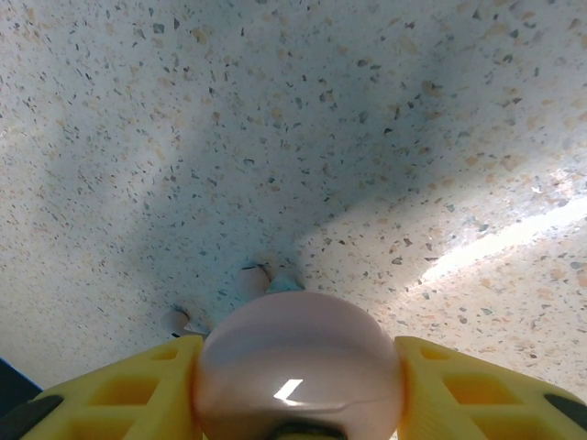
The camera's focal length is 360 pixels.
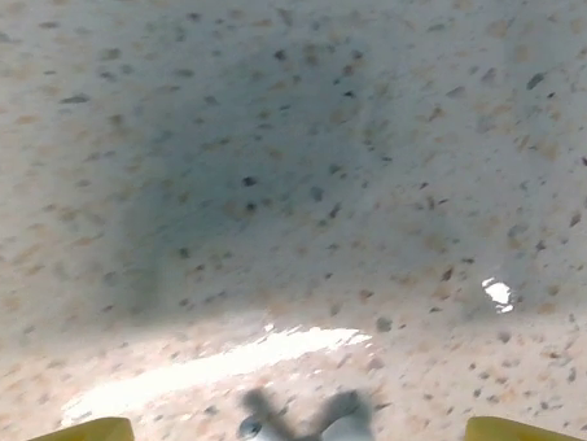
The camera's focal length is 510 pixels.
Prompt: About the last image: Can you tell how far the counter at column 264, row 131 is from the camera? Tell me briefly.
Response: It's about 10.4 cm away.

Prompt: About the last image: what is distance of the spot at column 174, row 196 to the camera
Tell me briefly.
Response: Roughly 10.7 cm from the viewpoint.

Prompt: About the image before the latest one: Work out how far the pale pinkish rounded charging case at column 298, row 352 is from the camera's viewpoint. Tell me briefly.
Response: It's roughly 6.9 cm from the lens.

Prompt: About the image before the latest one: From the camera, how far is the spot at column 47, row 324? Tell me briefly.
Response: Looks like 34.2 cm.

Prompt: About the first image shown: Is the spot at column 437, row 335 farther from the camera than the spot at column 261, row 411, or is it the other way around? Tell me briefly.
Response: That would be the spot at column 437, row 335.

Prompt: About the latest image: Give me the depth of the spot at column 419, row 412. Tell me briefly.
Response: Maybe 11.9 cm.

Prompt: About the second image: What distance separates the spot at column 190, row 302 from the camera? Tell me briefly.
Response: I'd say 11.3 cm.

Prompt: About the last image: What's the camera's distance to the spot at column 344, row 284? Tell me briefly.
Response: Its depth is about 11.2 cm.

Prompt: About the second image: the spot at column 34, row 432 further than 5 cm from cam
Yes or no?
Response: yes

